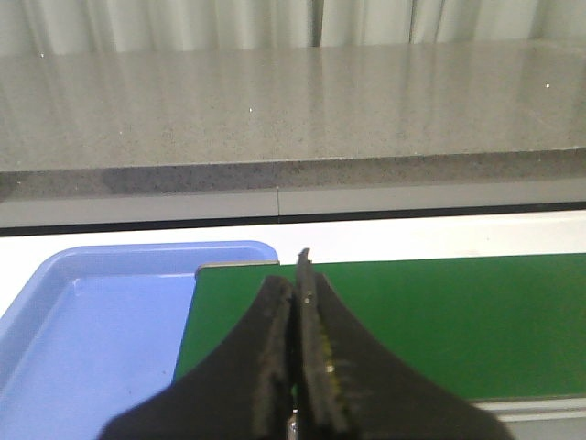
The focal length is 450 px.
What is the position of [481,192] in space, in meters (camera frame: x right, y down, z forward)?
(0.248, -0.009, 0.598)

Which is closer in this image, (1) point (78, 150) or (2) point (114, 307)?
(2) point (114, 307)

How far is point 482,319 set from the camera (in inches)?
14.08

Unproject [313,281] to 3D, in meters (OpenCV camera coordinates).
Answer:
(0.005, 0.020, 0.108)

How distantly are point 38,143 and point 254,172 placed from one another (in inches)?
12.31

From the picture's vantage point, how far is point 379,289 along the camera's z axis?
0.392 metres

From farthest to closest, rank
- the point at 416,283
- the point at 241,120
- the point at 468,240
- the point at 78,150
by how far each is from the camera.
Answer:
the point at 241,120
the point at 78,150
the point at 468,240
the point at 416,283

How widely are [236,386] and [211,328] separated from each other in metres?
0.308

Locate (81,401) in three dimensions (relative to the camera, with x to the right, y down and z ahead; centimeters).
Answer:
(-17.9, 17.0, 38.0)

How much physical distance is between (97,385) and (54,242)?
10.36 inches

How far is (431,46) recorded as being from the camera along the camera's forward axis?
1.099 metres

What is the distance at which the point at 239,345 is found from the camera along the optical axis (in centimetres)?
8.2

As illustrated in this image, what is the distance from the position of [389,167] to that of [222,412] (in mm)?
534

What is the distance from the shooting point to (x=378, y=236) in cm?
58.0

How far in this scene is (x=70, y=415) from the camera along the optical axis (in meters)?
0.368

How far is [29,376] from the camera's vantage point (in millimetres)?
403

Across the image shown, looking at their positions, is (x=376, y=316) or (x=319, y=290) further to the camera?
(x=376, y=316)

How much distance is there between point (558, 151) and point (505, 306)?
299 mm

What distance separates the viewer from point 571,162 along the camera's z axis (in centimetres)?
57.7

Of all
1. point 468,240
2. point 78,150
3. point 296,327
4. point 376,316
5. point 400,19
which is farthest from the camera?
point 400,19

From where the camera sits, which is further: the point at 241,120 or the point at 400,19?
the point at 400,19

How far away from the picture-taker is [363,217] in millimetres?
620

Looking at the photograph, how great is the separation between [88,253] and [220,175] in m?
0.177
